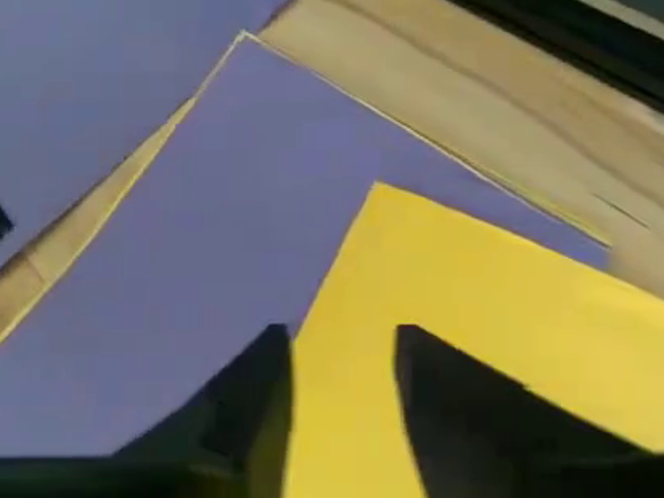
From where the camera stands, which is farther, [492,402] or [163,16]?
[163,16]

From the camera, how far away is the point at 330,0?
0.331m

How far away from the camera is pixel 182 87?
0.331 meters

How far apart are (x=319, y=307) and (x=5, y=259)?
0.679 feet

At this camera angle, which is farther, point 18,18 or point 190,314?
point 18,18

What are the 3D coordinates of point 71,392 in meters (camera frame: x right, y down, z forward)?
(-0.148, 0.082, 0.286)

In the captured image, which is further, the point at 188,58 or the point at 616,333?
the point at 188,58

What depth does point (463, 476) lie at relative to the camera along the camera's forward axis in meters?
0.073

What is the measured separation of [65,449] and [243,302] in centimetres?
12.9

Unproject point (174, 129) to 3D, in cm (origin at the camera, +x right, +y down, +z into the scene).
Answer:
(-9.9, -7.5, 32.3)

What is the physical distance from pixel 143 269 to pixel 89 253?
0.130 ft

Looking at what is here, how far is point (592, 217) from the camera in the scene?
0.882ft

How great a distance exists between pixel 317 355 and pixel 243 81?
0.175 meters

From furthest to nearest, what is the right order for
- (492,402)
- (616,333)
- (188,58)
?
1. (188,58)
2. (616,333)
3. (492,402)

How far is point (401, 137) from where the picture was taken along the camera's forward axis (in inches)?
11.67

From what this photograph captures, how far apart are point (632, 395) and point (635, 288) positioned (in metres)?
0.050

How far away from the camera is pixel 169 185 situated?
31.2 centimetres

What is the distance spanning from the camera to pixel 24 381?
0.960 ft

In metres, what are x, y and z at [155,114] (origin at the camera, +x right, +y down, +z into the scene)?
(-0.113, -0.086, 0.329)

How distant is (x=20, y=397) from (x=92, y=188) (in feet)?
0.433

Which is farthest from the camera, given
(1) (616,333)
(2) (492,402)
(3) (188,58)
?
(3) (188,58)

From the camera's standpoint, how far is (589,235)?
10.46 inches

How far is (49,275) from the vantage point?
31.0 cm
